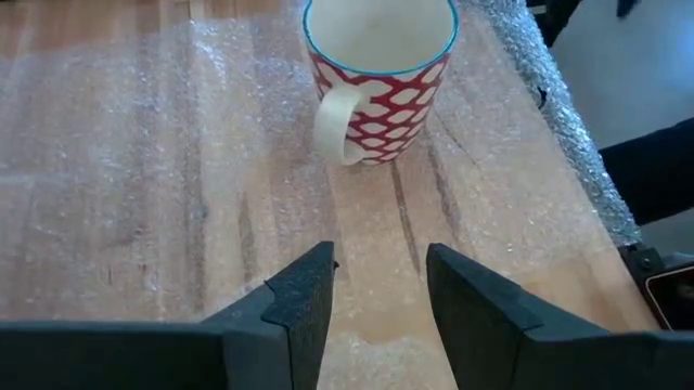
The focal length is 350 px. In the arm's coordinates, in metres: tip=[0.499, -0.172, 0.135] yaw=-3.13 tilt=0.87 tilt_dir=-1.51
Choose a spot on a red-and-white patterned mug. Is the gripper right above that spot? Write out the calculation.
Red-and-white patterned mug: at (378, 75)
Spot straight below the gripper: (378, 329)
Offset right in the picture ≈ 0.003 m
Offset up in the picture ≈ 0.103 m
Picture right, in the arm's axes = (cos(yaw), sin(yaw)) = (cos(-3.13), sin(-3.13)) = (-1.000, -0.012)
Picture up, in the arm's axes = (-sin(yaw), cos(yaw)) = (0.012, -1.000)
Move = offset right × picture right + offset up × picture up = 0.003 × (-1.000, -0.012) + 0.103 × (0.012, -1.000) = (-0.002, -0.103) m
Target = tip + move = (0.499, -0.172) + (-0.002, -0.103) = (0.497, -0.275) m
Length of the move = √((-0.002)² + (-0.103)²) = 0.103 m
Lined up (within 0.02 m)? 0.103 ≥ 0.02, so no
